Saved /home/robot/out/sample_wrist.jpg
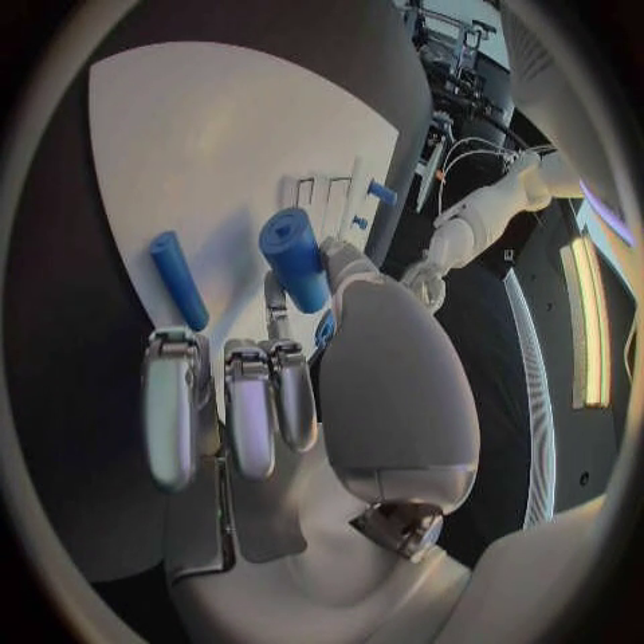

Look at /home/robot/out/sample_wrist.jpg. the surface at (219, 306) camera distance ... 12.4 centimeters
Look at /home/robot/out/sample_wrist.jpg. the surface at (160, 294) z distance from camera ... 7.9 centimeters
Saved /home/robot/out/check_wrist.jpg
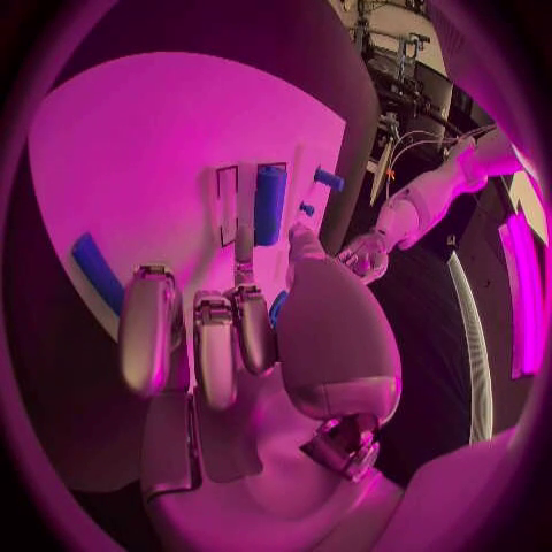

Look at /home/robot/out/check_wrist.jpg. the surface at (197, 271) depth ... 13.6 centimeters
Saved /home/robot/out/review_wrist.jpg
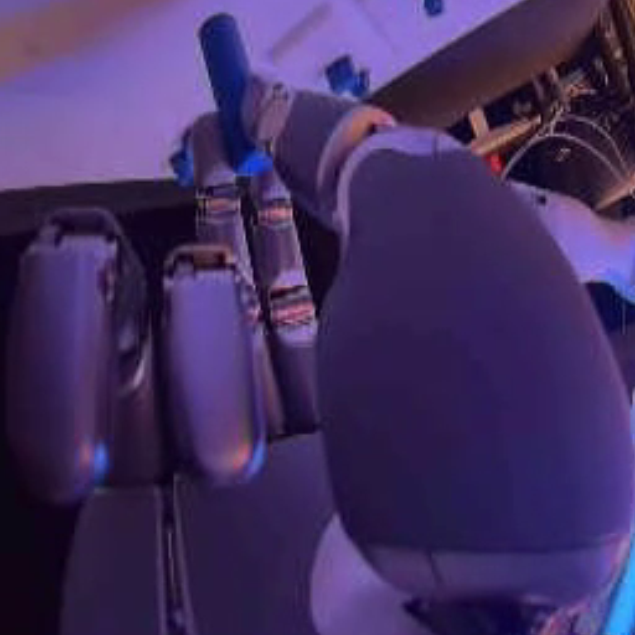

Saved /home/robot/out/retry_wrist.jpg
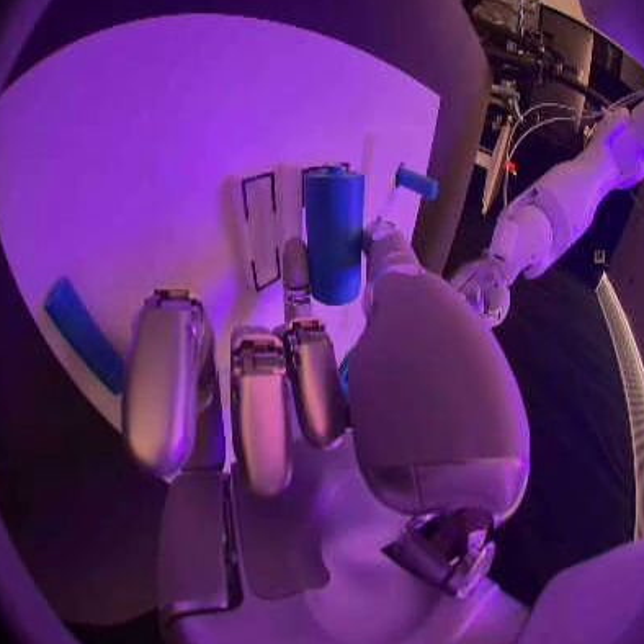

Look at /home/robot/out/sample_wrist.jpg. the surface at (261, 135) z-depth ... 8.4 centimeters
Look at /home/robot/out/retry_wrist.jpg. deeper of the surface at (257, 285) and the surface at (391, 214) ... The surface at (391, 214)
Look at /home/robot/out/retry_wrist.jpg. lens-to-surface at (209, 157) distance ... 8.9 centimeters
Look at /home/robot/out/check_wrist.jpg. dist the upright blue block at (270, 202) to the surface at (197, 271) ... 8.5 centimeters
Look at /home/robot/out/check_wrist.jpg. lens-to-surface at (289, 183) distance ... 18.0 centimeters
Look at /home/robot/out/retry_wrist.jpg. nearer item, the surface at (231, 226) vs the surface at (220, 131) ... The surface at (220, 131)
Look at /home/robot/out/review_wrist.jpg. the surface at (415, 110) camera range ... 43.6 centimeters
